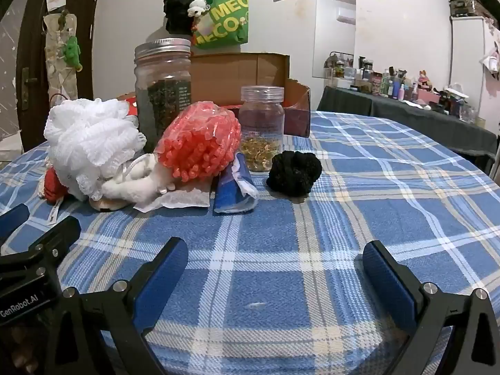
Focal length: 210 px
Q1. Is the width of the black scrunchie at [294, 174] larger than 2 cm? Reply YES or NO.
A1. YES

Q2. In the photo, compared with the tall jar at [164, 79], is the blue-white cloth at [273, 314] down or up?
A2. down

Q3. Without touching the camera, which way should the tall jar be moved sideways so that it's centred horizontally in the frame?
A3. right

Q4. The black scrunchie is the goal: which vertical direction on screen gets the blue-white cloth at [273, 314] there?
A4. up

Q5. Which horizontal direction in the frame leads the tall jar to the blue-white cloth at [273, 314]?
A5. right

